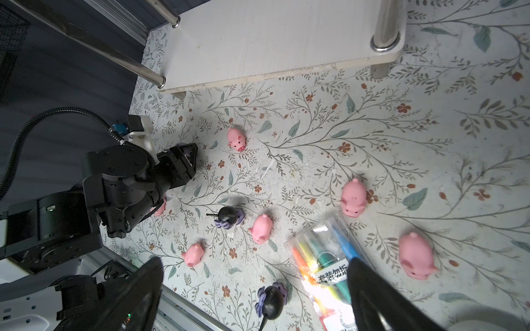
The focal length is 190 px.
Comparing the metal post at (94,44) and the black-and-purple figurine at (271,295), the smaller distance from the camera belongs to the black-and-purple figurine.
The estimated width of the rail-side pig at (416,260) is 3.5 cm.
